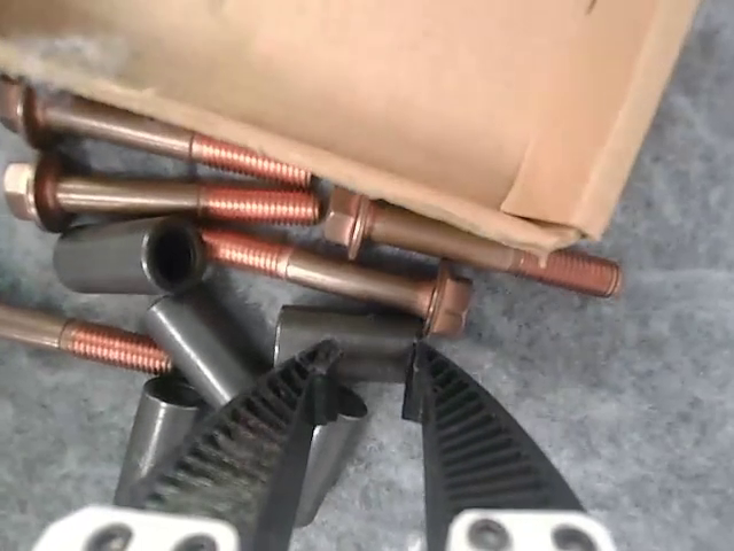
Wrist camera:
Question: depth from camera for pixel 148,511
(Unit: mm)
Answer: Close to 77 millimetres.

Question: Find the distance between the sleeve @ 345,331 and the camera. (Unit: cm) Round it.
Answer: The depth is 13 centimetres.

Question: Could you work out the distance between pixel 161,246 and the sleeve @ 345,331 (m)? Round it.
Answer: About 0.05 metres.

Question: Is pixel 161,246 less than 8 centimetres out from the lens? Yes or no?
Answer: no

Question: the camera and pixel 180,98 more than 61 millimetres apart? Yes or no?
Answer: yes

